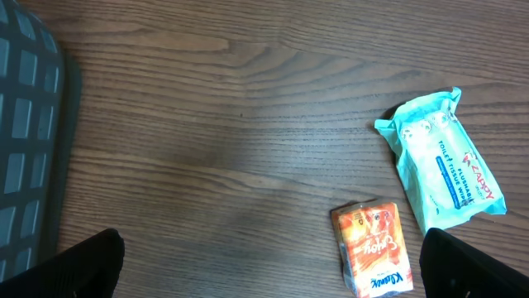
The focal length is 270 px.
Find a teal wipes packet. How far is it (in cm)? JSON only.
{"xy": [447, 178], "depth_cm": 22.5}
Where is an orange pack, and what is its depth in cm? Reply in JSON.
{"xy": [366, 222], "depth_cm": 22.4}
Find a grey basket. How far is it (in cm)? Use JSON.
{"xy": [31, 59], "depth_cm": 17.9}
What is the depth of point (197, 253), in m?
0.25
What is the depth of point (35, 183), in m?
0.20
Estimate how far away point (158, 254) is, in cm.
24.9
